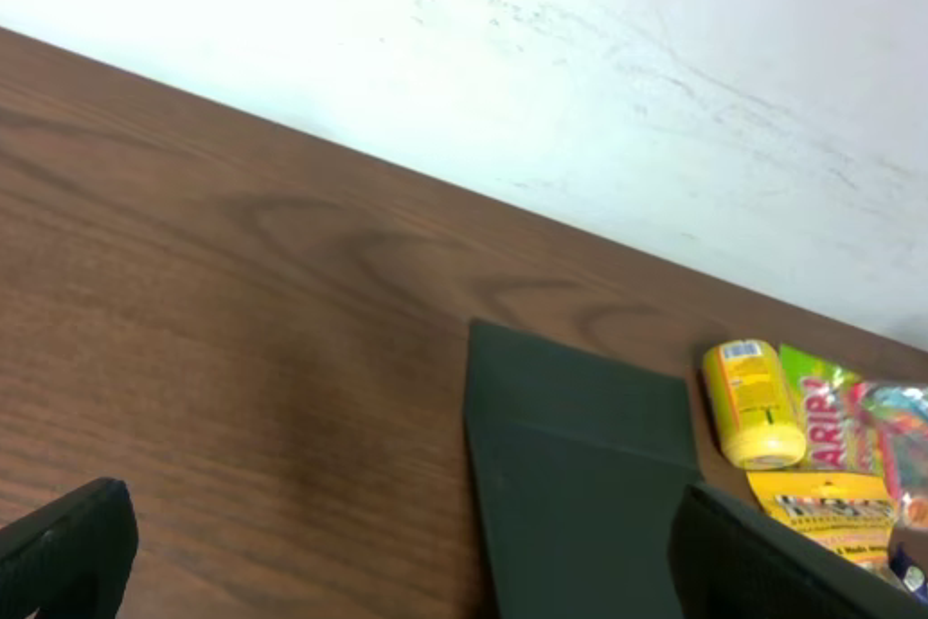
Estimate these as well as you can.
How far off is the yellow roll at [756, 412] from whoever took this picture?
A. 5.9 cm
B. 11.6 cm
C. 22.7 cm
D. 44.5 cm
D
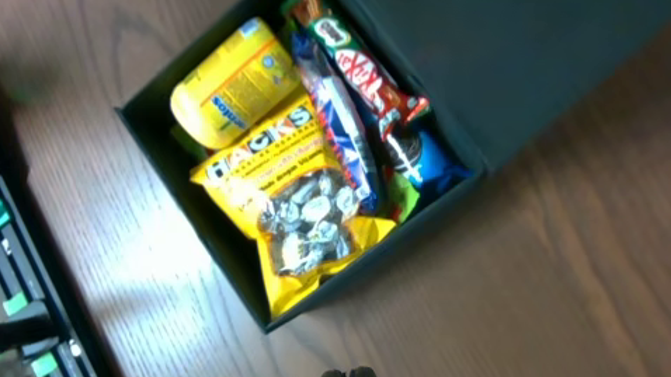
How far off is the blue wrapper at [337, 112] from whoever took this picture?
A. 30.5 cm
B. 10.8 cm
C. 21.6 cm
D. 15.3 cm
A
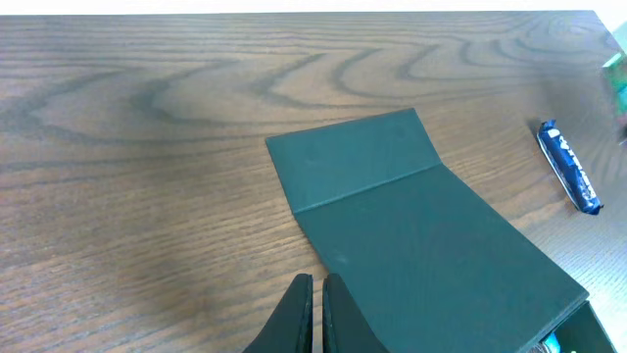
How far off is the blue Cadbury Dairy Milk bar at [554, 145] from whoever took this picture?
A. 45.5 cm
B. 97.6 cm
A
